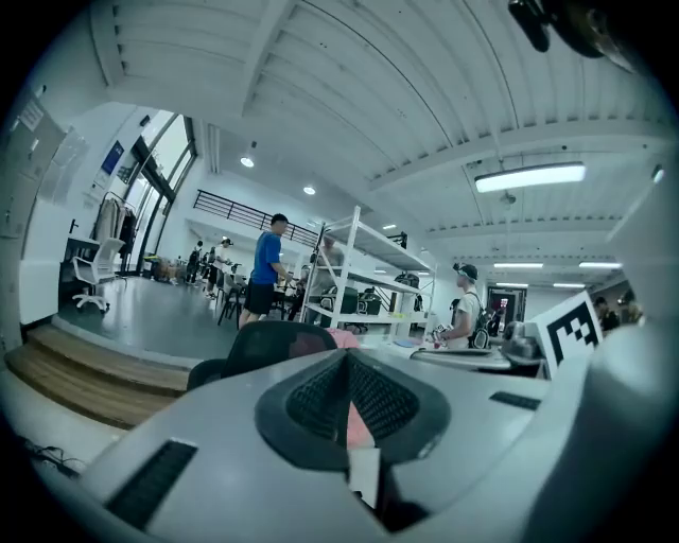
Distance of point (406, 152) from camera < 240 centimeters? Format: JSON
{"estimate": true}

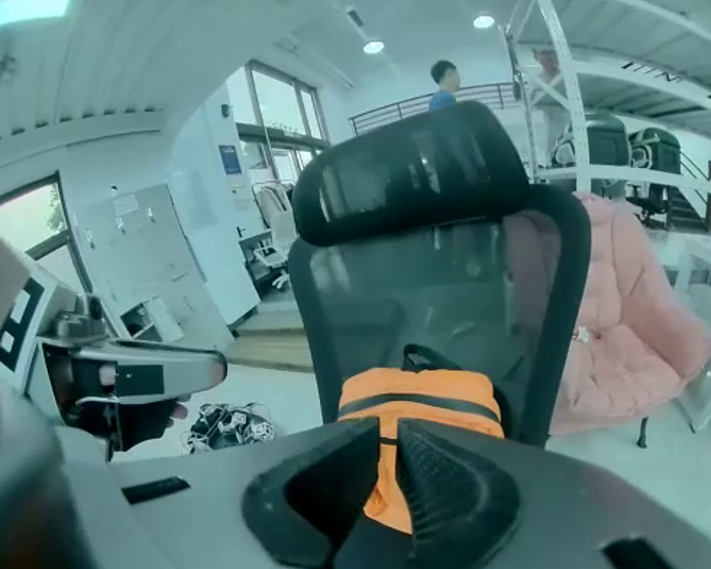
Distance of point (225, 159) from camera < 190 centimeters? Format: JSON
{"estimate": false}

